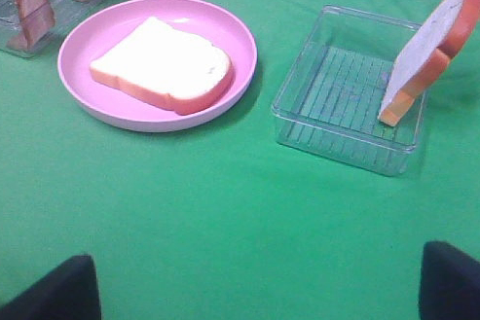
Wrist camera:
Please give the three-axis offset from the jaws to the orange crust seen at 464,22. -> It needs 18.4 cm to the right, 3.0 cm up and 31.7 cm forward.
